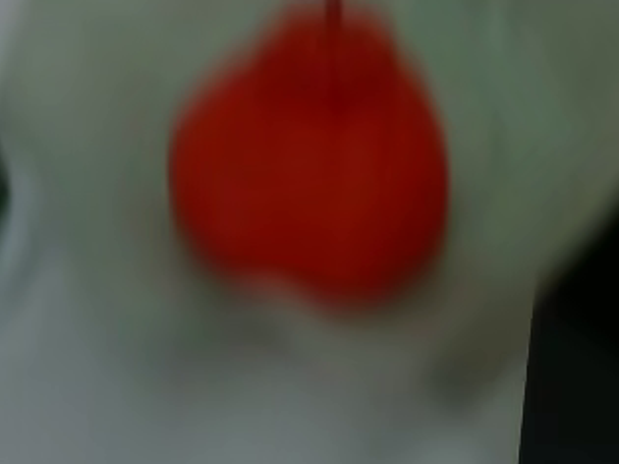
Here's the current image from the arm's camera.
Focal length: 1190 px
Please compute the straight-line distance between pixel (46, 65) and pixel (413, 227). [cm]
~12.5cm

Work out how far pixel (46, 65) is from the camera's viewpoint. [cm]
~37.3cm

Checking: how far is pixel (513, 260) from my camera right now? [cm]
~37.5cm

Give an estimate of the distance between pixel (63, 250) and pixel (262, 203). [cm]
~9.0cm

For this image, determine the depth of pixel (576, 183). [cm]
~37.8cm

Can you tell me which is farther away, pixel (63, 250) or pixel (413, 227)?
pixel (63, 250)

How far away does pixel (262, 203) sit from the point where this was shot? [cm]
~34.1cm

